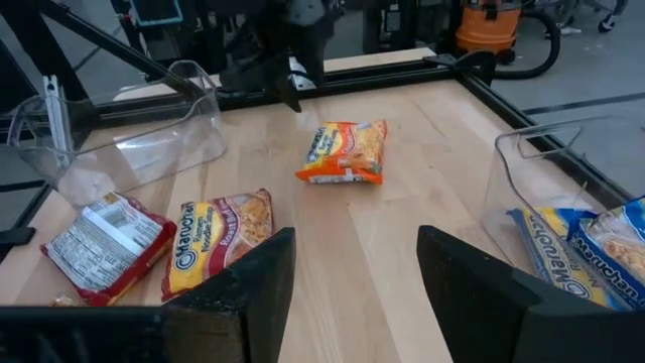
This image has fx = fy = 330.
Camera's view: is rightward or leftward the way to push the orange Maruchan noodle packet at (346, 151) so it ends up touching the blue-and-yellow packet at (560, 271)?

rightward

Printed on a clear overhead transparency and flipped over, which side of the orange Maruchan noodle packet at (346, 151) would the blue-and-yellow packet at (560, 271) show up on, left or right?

left

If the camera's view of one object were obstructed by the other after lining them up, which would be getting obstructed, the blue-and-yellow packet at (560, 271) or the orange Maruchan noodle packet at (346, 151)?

the orange Maruchan noodle packet

